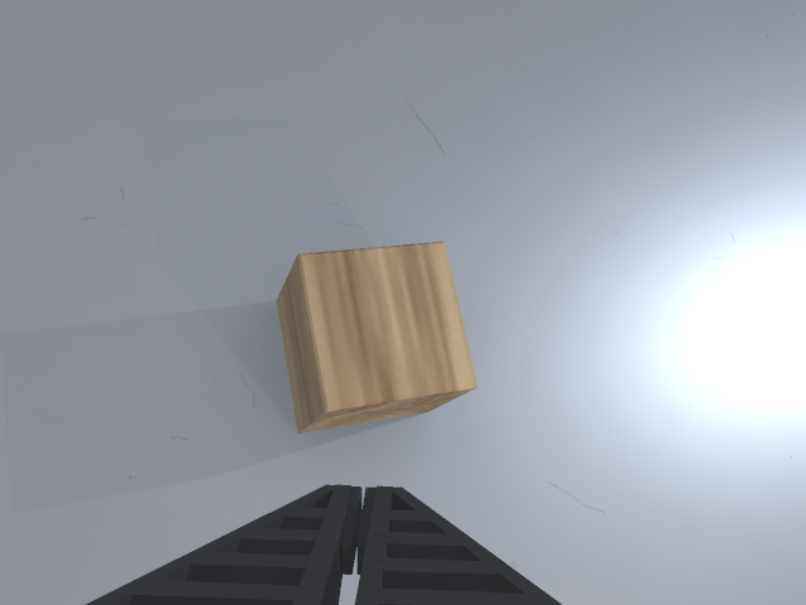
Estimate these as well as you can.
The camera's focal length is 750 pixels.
- How far across, left or right, is pixel <733, 231> from the jaws?
- Right: 16 centimeters.
- With 8.7 centimeters more along my pointing direction, would I still be short of pixel <219, 182>? Return a boolean.
- True
- Before approaching pixel <229, 270>, how far must I move horizontally and vertically to be lined up?
- Left: 6 centimeters, up: 0 centimeters.
- Project the fingertip-to-block vector onto the approach axis: how long is it?
- 11 centimeters.
- is pixel <219, 182> on the gripper's right side
Return a boolean.
- False
- How far past the fingertips, in the pointing direction, is pixel <733, 231>?
- 25 centimeters.
- Compute the distance along the gripper's forward axis from the finger tips to pixel <229, 270>.
- 16 centimeters.
